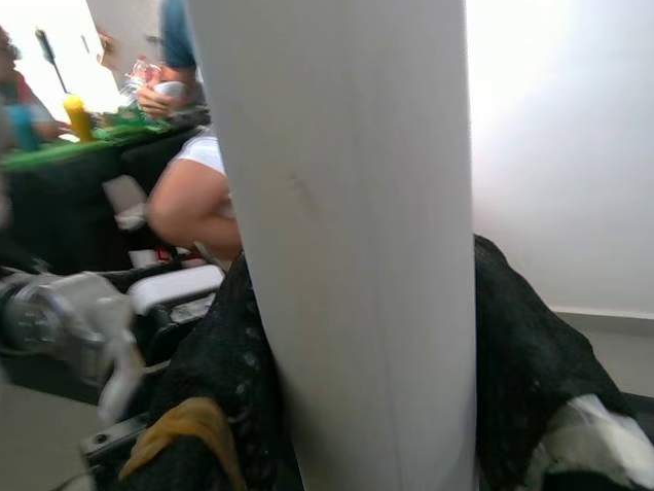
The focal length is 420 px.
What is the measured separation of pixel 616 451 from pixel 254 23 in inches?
3.02

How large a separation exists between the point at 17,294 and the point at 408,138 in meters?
0.346

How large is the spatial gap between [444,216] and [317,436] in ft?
0.130

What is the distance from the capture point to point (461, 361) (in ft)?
0.199

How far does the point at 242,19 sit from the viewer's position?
0.194 ft

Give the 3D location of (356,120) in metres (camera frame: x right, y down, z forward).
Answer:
(0.004, -0.019, 0.062)

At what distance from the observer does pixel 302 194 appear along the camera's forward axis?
0.205ft

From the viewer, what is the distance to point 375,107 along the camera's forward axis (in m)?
0.062

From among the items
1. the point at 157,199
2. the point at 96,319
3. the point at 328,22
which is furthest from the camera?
the point at 157,199

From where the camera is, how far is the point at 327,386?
0.198ft

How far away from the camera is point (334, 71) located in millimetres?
60

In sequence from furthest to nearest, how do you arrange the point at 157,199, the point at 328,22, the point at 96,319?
the point at 157,199
the point at 96,319
the point at 328,22

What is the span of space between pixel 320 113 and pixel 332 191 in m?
0.012

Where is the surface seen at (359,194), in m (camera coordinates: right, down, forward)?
(0.005, -0.008, 0.062)

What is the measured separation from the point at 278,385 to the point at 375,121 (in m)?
0.043

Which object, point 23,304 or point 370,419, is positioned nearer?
point 370,419

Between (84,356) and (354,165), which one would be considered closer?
(354,165)

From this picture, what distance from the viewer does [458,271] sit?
0.194ft

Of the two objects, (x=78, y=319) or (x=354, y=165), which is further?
(x=78, y=319)

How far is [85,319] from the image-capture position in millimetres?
285

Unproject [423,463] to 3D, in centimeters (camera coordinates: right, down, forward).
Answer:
(1.5, 3.3, 6.3)

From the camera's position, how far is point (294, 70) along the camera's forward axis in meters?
0.061
